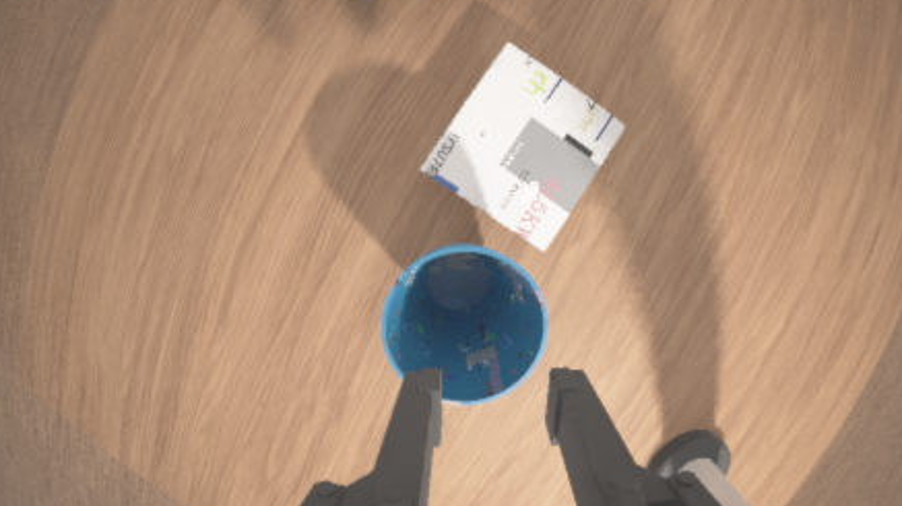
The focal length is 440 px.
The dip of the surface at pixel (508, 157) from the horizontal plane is 0°.
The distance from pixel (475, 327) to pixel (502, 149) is 12 centimeters.
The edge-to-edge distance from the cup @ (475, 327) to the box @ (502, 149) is 2 centimeters.
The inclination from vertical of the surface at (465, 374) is 7°.
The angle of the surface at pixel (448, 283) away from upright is 90°.
